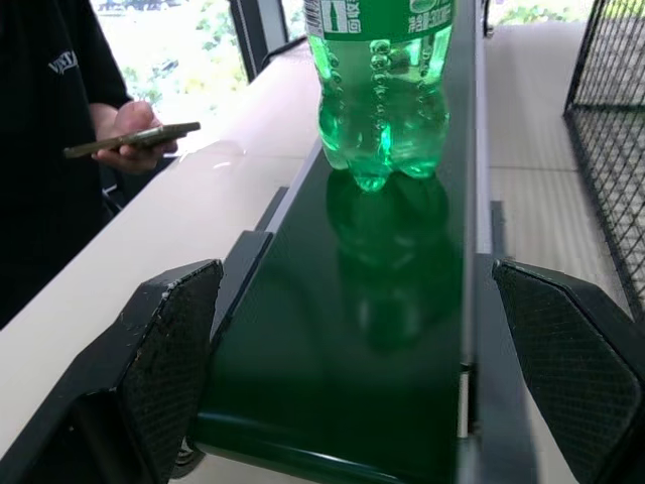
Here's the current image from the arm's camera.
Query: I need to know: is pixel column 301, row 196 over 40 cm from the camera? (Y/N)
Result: N
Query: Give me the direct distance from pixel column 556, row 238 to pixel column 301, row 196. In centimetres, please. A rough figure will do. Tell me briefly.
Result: A string stretched from pixel column 556, row 238 to pixel column 301, row 196 would measure 16 cm.
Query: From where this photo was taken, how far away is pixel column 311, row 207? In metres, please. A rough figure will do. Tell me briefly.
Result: From the lens, pixel column 311, row 207 is about 0.19 m away.
